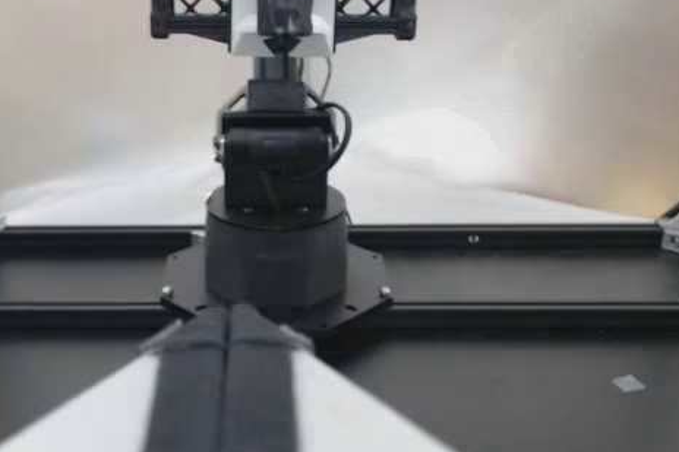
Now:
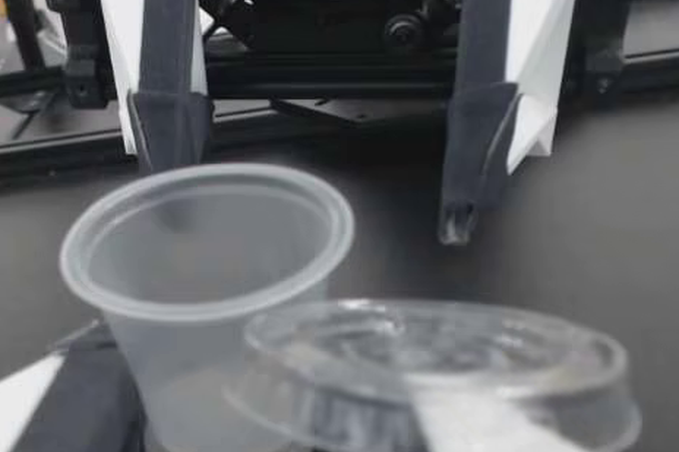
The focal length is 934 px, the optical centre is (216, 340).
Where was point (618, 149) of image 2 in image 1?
[403, 376]
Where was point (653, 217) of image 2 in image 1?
[417, 433]
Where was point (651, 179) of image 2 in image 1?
[421, 403]
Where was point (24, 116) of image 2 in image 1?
out of view
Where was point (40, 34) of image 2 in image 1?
out of view
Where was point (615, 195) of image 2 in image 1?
[396, 412]
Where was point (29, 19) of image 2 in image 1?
out of view
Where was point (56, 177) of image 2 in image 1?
out of view
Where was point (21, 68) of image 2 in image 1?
out of view
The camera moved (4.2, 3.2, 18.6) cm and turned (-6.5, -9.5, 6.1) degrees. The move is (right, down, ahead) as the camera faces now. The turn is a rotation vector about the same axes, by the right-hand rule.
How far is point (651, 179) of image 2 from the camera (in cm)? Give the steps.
In image 1: (421, 403)
Lens distortion: small
With the camera's turn undone = (421, 403) rotated by (6.5, 9.5, -6.1) degrees = (591, 266)
Parallax in y = 266 - 179 = 87 px
Pixels from centre = 266 - 340 = -74 px
Depth = (focal length · move down - pixels from centre · move ahead) / parallax = (934 · 3.2 - (-74) · 18.6) / 87 = (2988.8 - (-1376.4)) / 87 = 4365.2 / 87 = 50.2 cm
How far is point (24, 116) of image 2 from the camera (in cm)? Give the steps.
In image 1: out of view, so can't triangulate
Depth by eye ≈ 82.0 cm
